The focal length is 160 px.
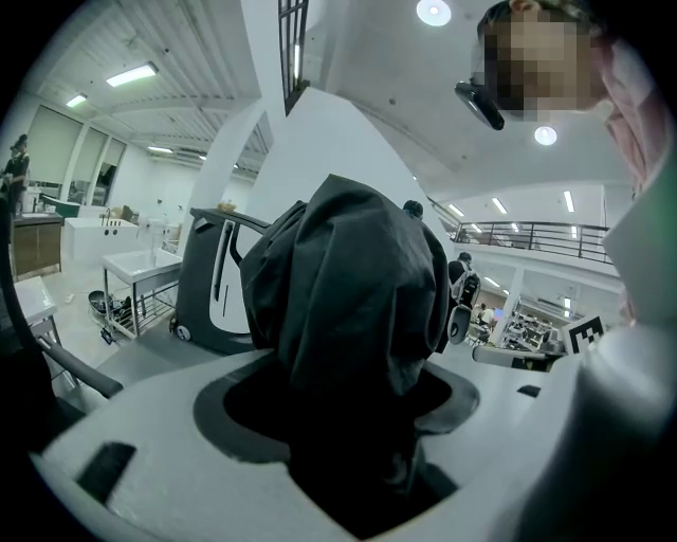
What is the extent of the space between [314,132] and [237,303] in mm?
2704

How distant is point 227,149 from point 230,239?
106.9 cm

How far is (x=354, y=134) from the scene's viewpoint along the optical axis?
7.338 ft

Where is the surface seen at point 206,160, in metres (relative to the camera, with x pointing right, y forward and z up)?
(-1.278, 1.096, 1.062)

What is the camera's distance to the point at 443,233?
9.906 ft

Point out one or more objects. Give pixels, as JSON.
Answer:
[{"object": "black folded fabric umbrella", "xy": [348, 285]}]

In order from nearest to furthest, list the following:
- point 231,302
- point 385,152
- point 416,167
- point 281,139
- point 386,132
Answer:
point 231,302, point 281,139, point 385,152, point 386,132, point 416,167

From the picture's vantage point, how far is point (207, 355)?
907 millimetres

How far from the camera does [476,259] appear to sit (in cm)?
424.2

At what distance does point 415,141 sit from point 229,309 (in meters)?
7.344

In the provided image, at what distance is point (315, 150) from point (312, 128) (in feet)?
1.431

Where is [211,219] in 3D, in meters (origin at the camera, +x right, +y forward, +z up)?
(-0.846, 0.866, 0.334)

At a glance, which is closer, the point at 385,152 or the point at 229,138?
the point at 229,138

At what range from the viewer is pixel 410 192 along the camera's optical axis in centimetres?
267.0

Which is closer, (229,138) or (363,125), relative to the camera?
(229,138)

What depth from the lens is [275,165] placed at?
6.831 feet

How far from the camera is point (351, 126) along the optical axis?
219.6 cm

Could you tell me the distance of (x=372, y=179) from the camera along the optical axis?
8.014 ft
